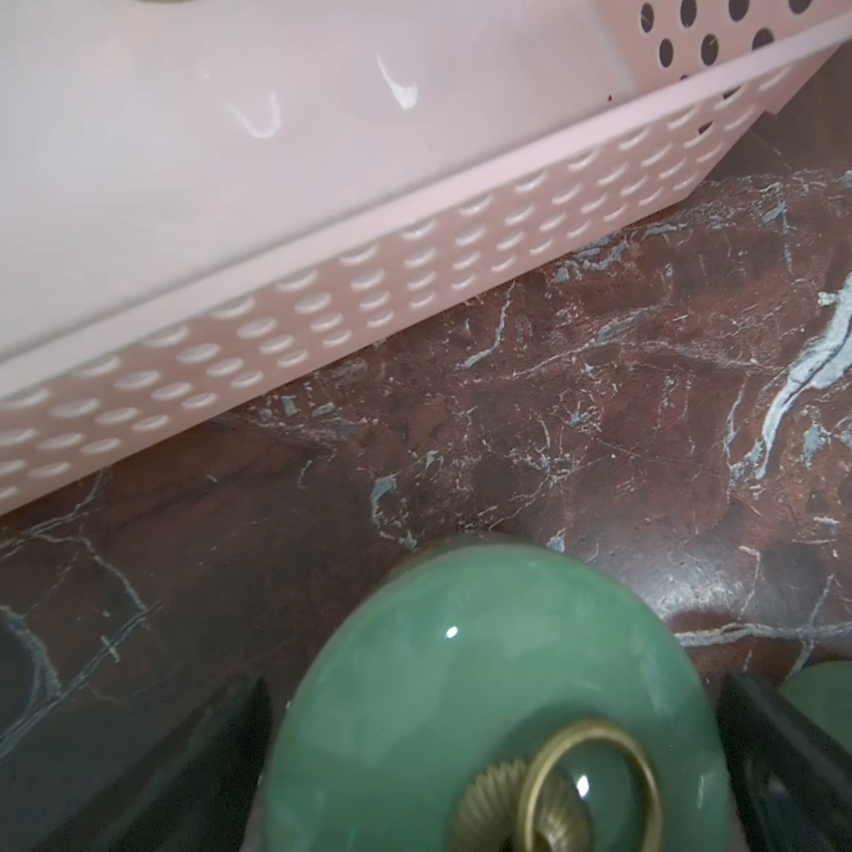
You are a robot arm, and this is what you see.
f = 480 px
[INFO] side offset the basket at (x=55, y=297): 0.150 metres to the left
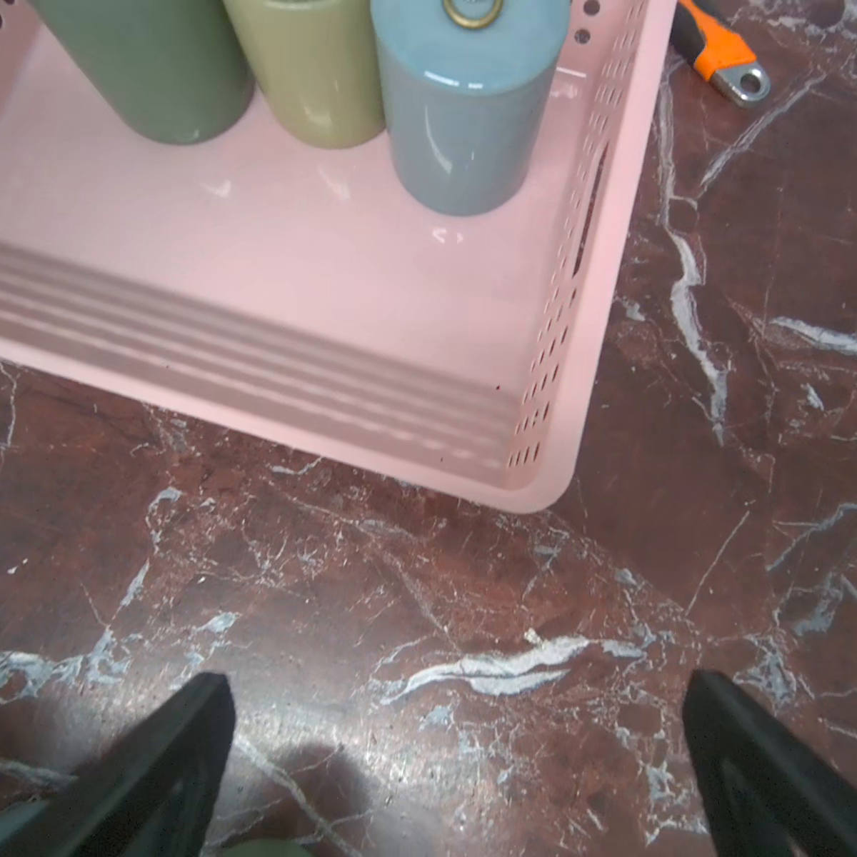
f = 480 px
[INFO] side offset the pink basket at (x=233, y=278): 0.121 metres to the left
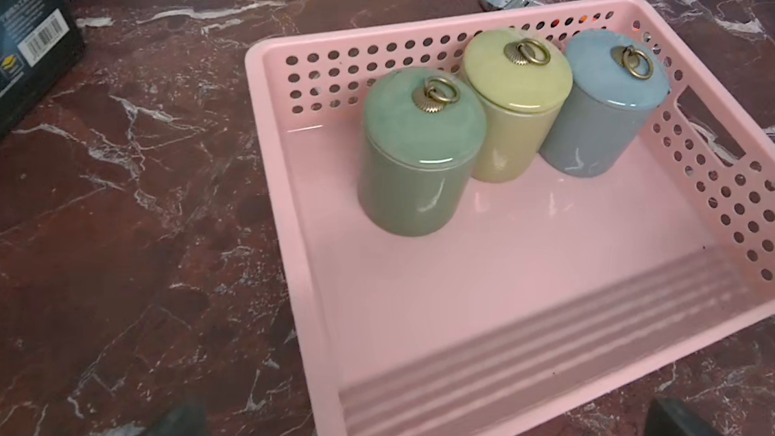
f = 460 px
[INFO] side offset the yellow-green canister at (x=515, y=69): 0.062 metres to the right
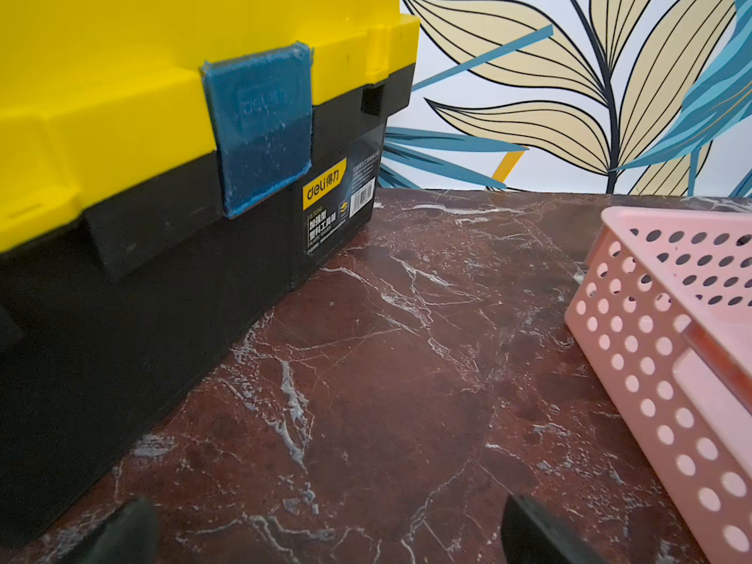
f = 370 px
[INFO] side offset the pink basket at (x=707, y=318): 0.168 metres to the right
